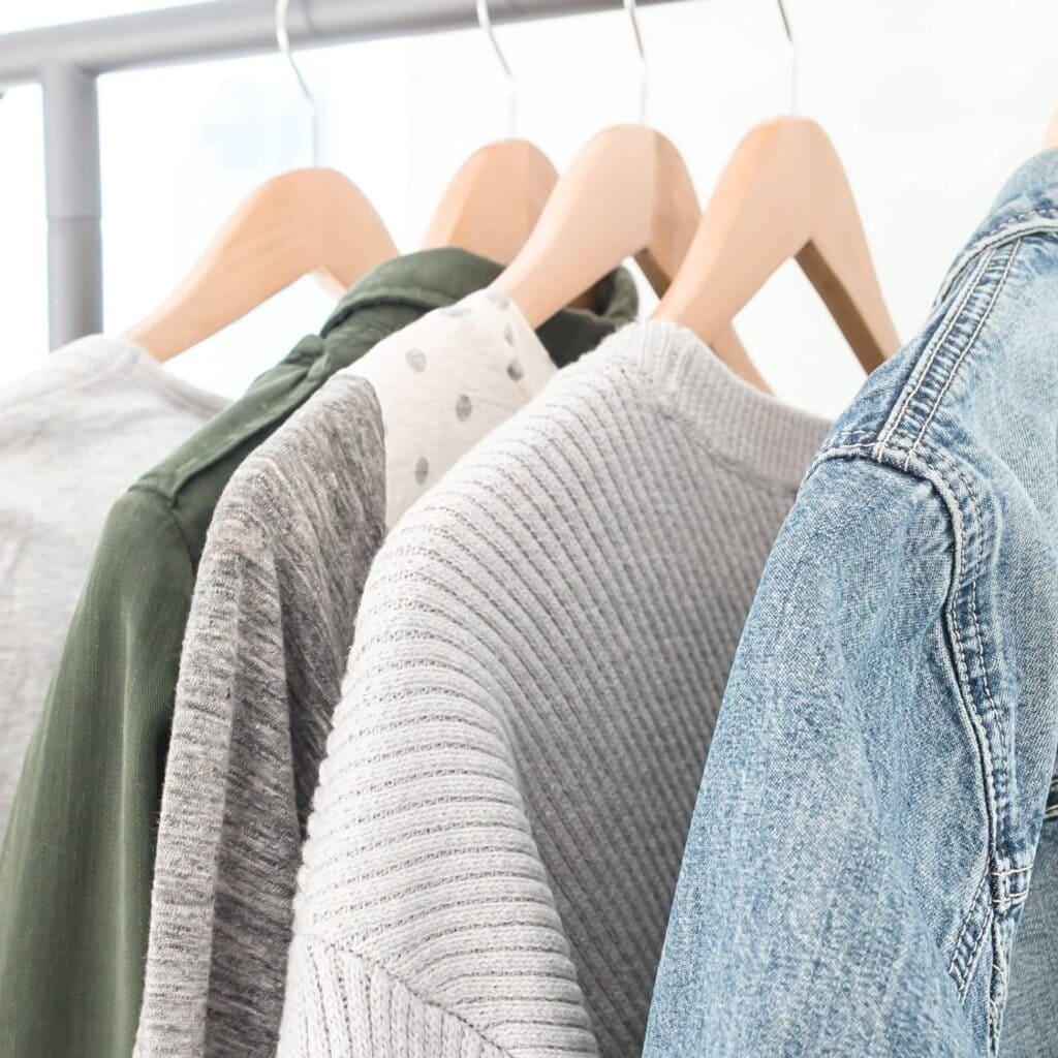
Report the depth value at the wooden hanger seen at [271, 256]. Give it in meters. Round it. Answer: Roughly 1.3 meters
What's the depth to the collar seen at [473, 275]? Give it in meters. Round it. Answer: Roughly 1.2 meters
